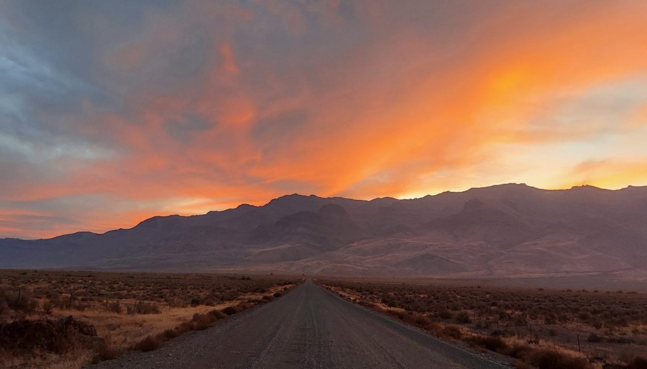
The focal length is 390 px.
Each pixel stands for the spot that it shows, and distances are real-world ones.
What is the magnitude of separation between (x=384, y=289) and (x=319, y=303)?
105 ft

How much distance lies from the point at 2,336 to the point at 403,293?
46361mm

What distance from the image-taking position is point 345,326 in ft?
63.4

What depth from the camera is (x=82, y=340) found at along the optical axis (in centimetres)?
1366

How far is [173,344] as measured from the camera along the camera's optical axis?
13.8 metres

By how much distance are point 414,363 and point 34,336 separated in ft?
39.5

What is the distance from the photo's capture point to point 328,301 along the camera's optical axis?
1441 inches

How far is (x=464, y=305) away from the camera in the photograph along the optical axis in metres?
36.3

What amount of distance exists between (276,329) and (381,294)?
37.2 m

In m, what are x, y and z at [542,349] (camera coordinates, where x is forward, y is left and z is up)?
(13.30, -7.53, -5.68)

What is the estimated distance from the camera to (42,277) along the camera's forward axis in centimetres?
6122

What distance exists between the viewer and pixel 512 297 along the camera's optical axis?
156 ft

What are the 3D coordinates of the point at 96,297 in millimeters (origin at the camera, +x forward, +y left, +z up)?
(31703, 18616, -9227)

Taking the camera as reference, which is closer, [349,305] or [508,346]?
[508,346]

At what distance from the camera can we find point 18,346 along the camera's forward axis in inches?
470

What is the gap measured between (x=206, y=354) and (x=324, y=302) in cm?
2337

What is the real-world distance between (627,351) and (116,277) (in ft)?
272

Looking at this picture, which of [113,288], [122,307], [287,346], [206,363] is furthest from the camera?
[113,288]

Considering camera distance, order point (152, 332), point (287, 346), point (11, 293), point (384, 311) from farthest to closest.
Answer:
point (384, 311) → point (11, 293) → point (152, 332) → point (287, 346)

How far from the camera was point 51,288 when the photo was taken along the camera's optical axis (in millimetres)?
37219

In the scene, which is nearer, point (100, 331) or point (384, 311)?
point (100, 331)

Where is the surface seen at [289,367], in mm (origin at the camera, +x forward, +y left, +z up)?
(10406, 908, -4905)

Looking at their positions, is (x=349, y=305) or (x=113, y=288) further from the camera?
(x=113, y=288)
